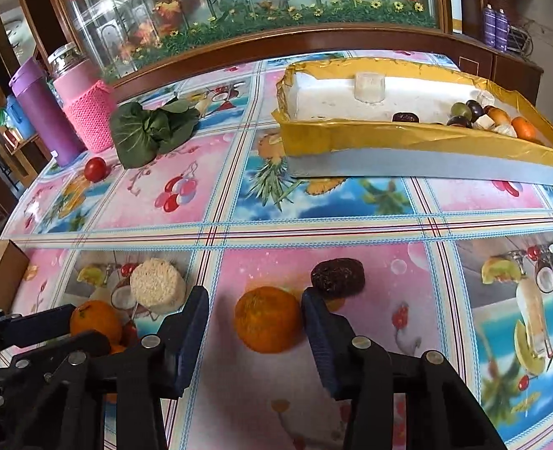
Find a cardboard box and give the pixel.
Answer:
(2, 271)

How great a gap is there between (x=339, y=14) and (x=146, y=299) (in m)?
1.226

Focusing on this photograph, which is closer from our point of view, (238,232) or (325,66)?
(238,232)

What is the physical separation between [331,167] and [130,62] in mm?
1366

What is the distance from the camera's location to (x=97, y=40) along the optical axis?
84.1 centimetres

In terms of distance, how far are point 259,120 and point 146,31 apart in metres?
1.141

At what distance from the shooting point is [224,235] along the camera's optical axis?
16.6cm

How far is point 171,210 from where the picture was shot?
0.635 ft

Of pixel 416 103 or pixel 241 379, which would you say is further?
pixel 416 103

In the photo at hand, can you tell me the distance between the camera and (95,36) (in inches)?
32.33

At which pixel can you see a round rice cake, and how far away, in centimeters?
(157, 282), 12.6 centimeters

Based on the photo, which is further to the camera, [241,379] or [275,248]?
[275,248]

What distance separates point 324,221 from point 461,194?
0.364ft

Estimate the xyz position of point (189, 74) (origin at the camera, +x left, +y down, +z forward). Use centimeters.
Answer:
(39.1, -70.4, 99.6)

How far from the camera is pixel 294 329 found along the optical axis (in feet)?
0.343

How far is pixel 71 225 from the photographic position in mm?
214

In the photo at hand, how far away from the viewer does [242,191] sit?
191 millimetres

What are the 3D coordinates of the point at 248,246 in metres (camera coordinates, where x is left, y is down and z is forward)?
(0.017, 0.013, 0.158)

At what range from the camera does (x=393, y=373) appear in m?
0.065

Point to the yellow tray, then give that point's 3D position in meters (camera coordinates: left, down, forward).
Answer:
[415,148], at (-0.093, -0.050, 0.146)

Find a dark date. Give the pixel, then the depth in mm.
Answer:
[337, 278], 124 mm
